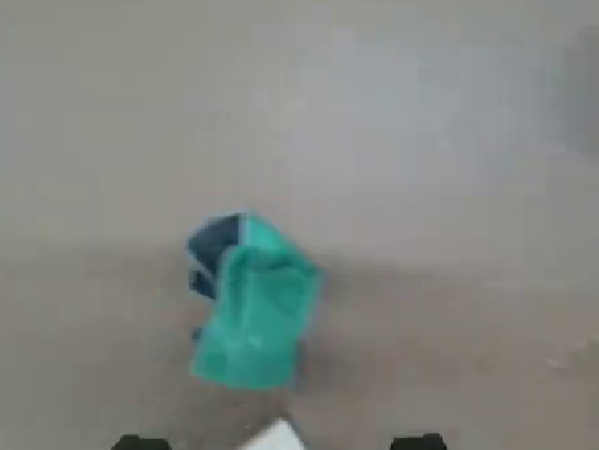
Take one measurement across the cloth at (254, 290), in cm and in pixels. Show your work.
Actual size: about 13.6 cm
Edges: (251, 214), (259, 389)
Size in the image = sqrt((259 - 251)^2 + (389 - 214)^2) = 175 px
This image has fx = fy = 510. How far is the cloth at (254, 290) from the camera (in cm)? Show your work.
Distance from the camera = focal length * actual size / size in the image = 510 * 13.6 / 175 = 39.6 cm
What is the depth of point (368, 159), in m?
0.392
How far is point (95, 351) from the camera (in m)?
0.433
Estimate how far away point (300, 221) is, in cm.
40.4
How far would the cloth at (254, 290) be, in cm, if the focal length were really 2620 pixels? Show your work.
Distance from the camera = focal length * actual size / size in the image = 2620 * 13.6 / 175 = 203.6 cm
